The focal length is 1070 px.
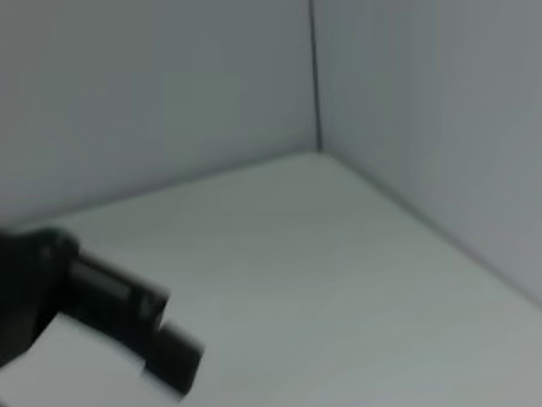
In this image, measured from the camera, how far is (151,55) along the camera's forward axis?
0.766 meters

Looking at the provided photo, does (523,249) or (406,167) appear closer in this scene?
(523,249)

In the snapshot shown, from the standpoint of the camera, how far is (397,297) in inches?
25.80

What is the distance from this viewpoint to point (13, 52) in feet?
2.376

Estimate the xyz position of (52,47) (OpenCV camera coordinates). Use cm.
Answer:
(-15.1, -10.8, 73.3)

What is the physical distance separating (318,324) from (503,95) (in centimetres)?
17.0

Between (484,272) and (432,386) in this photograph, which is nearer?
(432,386)

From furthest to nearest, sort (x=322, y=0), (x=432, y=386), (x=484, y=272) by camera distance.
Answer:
1. (x=322, y=0)
2. (x=484, y=272)
3. (x=432, y=386)

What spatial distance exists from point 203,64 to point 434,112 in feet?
0.627

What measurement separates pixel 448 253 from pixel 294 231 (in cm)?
10.7

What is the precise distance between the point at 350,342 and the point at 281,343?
0.040 m

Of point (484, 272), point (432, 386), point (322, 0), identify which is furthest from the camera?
point (322, 0)

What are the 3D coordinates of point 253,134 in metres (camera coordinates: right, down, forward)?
(-0.014, -0.054, 0.829)

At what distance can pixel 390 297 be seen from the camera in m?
0.656

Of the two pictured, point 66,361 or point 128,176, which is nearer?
point 66,361

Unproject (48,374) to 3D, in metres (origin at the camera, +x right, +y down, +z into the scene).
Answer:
(-0.127, 0.097, 0.616)

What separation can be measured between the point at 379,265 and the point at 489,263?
0.223 ft

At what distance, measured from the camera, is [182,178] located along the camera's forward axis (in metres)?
0.819

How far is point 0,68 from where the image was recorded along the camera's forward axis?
0.725 meters

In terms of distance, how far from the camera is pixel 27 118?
74.9 centimetres

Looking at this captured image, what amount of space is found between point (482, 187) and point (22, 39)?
1.052 feet

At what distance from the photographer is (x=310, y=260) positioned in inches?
27.65

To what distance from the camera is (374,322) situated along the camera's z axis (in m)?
0.635
